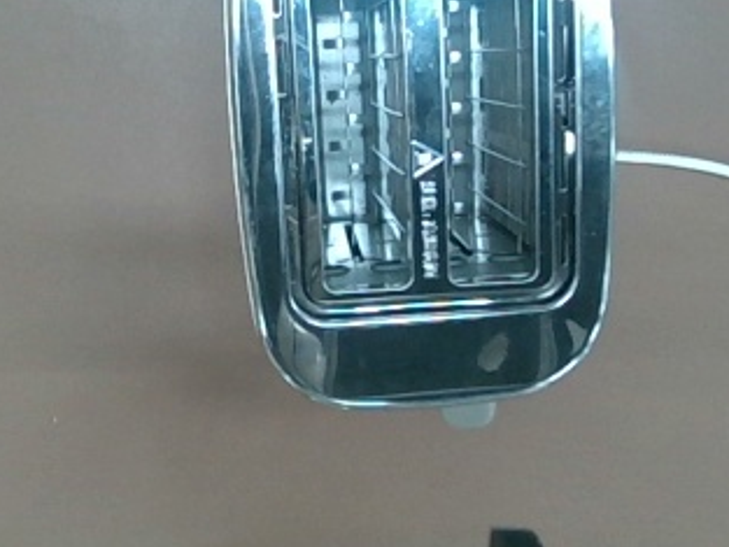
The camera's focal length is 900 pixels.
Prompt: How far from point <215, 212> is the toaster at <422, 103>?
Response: About 22.1 centimeters.

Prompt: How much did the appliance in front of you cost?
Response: I can't tell from the photo.

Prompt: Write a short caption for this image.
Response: A shiny two-slot toaster sits on a plain brownish surface, seen from above.

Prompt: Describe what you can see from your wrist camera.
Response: I'm looking down at a shiny metal toaster with two empty slots, partly cut off at the top of the view. A white cord runs off to the right, and the surface around it is plain and brownish. A small dark object pokes in at the bottom edge.

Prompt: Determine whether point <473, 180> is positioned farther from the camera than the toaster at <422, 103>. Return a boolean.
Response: true

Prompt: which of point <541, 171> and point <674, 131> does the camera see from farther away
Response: The more distant is point <674, 131>.

